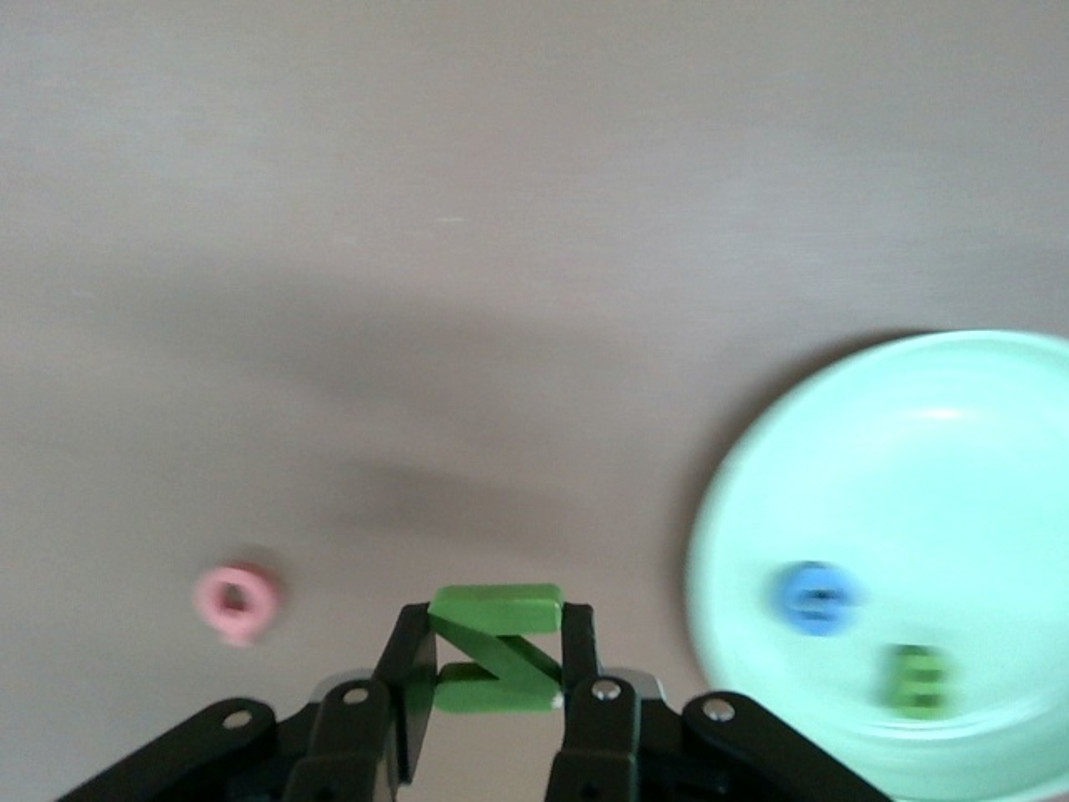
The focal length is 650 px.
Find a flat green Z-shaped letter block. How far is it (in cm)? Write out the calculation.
Pixel: (496, 642)
Opposite edges: (494, 584), (497, 711)
Apparent span = √((497 - 494)² + (711 - 584)²) = 127 px
Actual span ≈ 3.0 cm
Depth = focal length · actual span / apparent span = 650 · 3.0 / 127 = 15.4 cm
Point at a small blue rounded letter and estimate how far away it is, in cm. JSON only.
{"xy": [817, 595], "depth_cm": 27.4}
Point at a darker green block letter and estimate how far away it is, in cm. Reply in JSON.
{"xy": [917, 677], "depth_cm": 27.6}
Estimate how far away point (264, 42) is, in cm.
25.8
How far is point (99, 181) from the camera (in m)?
0.272
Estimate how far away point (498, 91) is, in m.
0.256
